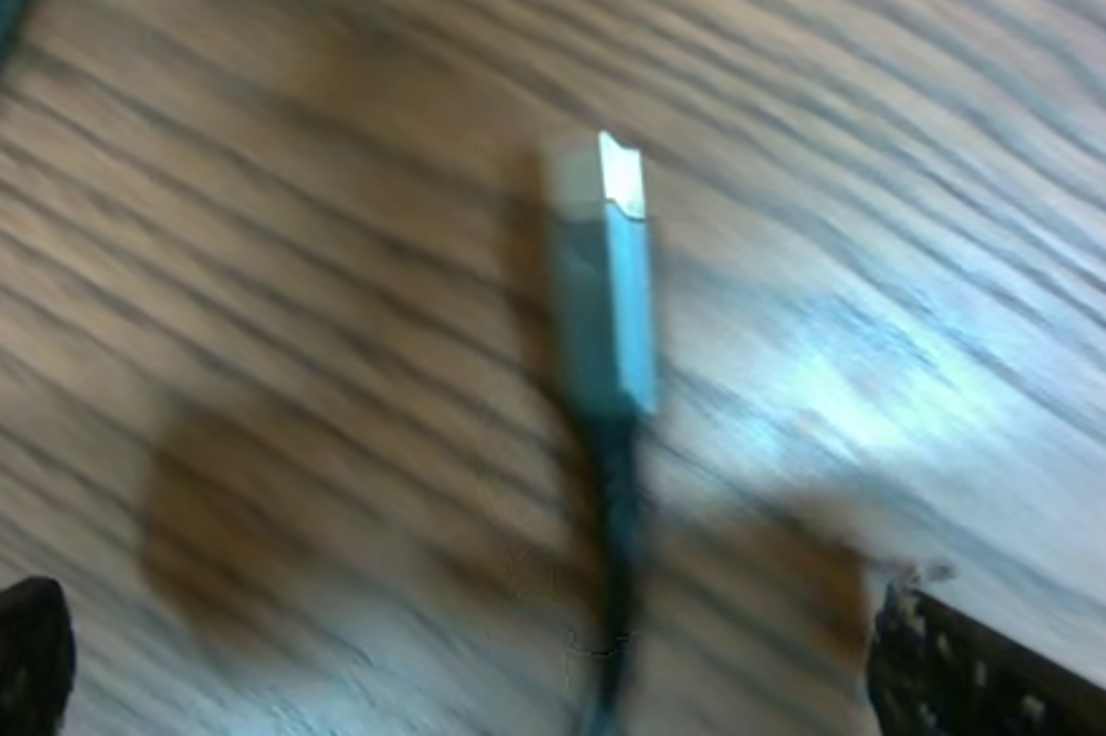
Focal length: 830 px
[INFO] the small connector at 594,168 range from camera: 10.3 centimeters
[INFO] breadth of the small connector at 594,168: 1.2 centimeters
